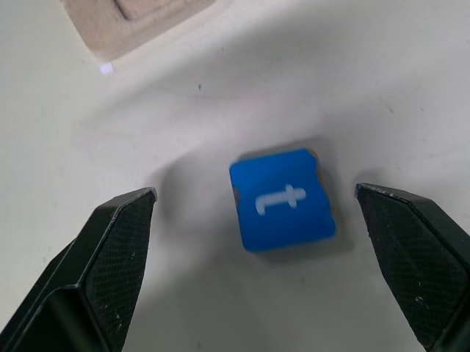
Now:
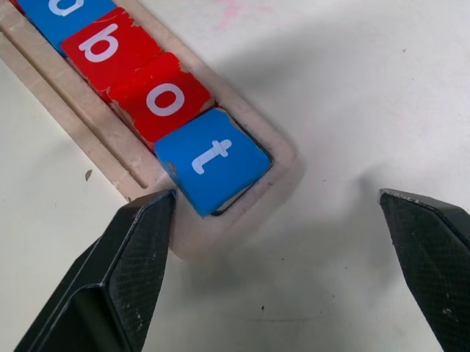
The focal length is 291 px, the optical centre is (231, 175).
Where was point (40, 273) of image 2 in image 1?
[36, 70]
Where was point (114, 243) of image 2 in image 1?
on the gripper
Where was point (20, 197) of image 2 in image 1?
[22, 12]
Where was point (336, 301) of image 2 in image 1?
[284, 107]
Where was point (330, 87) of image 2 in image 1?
out of view
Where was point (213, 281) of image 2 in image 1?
[172, 81]
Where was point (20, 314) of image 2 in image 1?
[21, 99]
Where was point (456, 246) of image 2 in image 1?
on the gripper
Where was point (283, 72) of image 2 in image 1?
out of view
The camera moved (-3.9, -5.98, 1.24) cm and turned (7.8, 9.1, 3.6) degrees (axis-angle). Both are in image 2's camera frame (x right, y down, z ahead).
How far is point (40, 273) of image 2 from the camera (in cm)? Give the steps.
Same point in image 1: (36, 70)
Lens distortion: small
With the camera's turn undone = (36, 70) rotated by (-7.8, -9.1, -3.6) degrees = (-36, 117)
Shift in y = 117 - 273 = -156 px
Pixels from centre = 117 - 175 = -58 px
Depth = (focal length * move down - pixels from centre * move ahead) / shift = (291 * (-5.98) - (-58) * 1.24) / (-156) = (-1740.18 - (-71.92)) / (-156) = -1668.26 / (-156) = 10.7 cm
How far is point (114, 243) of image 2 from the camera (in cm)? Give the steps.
Same point in image 1: it moves with the camera, so can't triangulate
Depth by eye: about 6.5 cm
